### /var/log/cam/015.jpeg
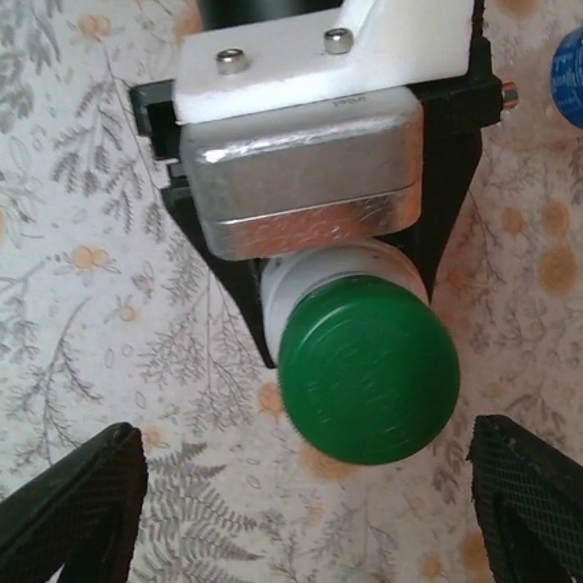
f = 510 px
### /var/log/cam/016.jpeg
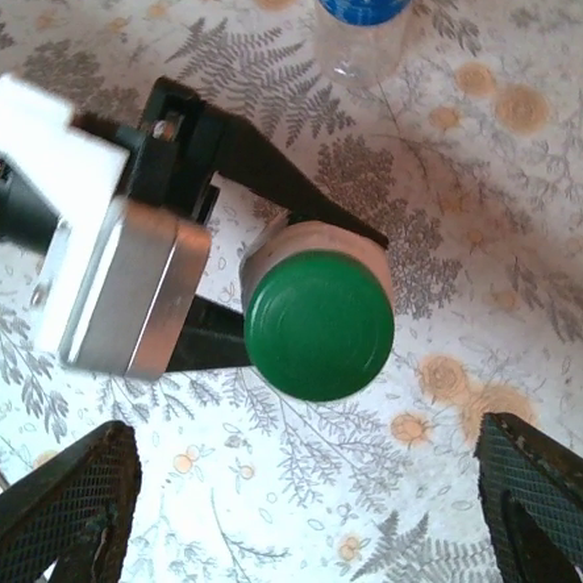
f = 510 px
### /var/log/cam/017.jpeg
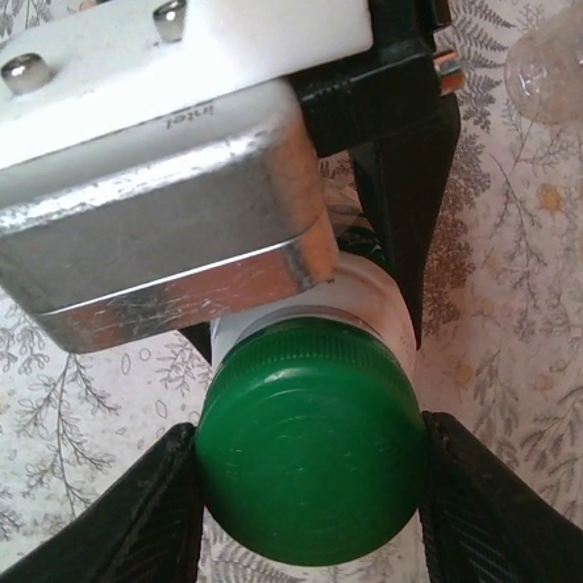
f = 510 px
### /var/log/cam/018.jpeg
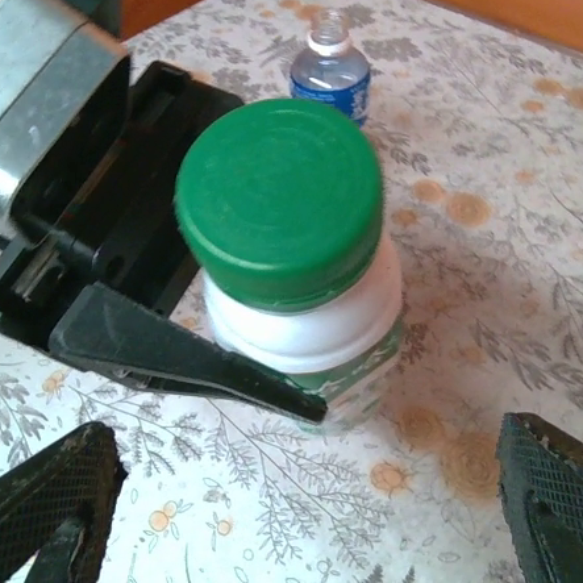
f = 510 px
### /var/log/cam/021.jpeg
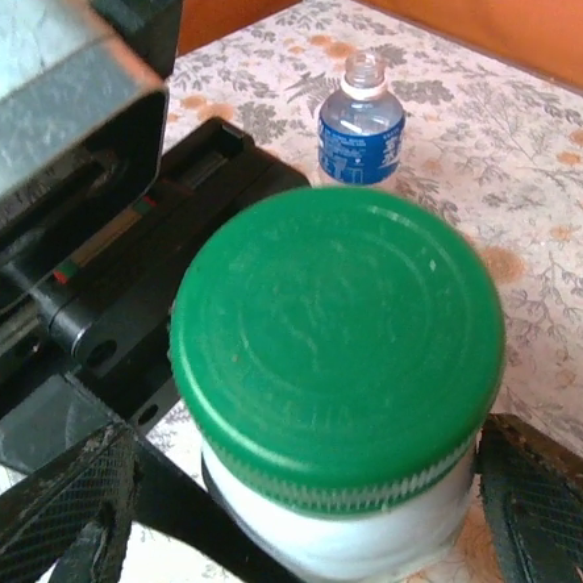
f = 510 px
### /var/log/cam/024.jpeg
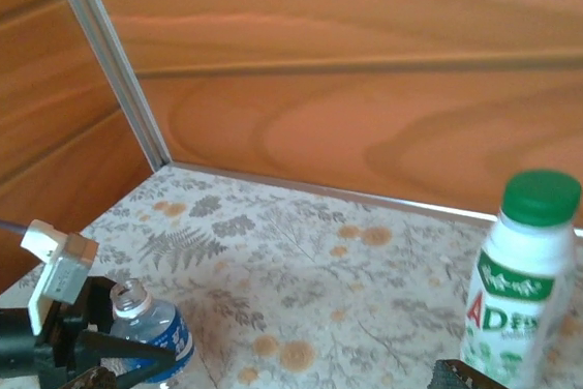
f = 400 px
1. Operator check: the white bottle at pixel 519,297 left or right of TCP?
right
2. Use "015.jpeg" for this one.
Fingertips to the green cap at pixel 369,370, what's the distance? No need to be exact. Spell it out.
two centimetres
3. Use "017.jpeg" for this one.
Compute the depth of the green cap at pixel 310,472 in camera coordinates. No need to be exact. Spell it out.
eight centimetres
